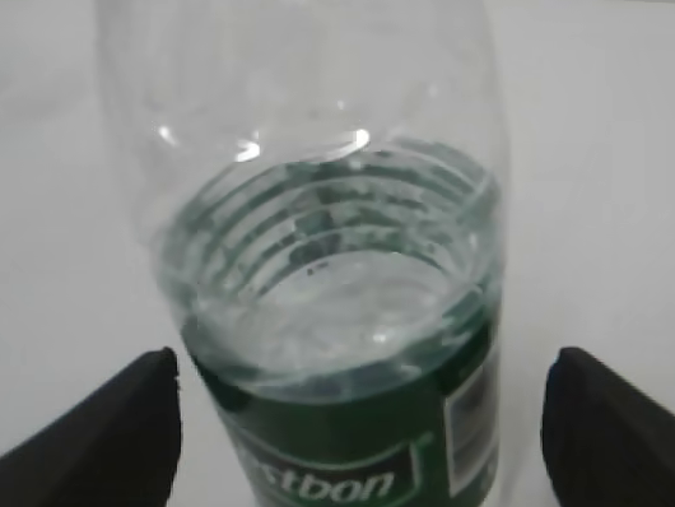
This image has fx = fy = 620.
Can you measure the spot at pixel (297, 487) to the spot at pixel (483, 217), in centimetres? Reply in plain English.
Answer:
The real-world distance between the spot at pixel (297, 487) and the spot at pixel (483, 217) is approximately 15.7 centimetres.
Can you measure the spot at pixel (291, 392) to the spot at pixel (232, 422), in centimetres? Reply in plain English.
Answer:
The real-world distance between the spot at pixel (291, 392) and the spot at pixel (232, 422) is approximately 1.9 centimetres.
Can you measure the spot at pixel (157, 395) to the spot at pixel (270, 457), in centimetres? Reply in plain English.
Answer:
The real-world distance between the spot at pixel (157, 395) and the spot at pixel (270, 457) is approximately 2.2 centimetres.
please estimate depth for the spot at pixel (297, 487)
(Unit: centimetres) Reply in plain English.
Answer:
The spot at pixel (297, 487) sits 10.7 centimetres from the camera.
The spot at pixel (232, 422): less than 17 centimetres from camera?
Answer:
Yes
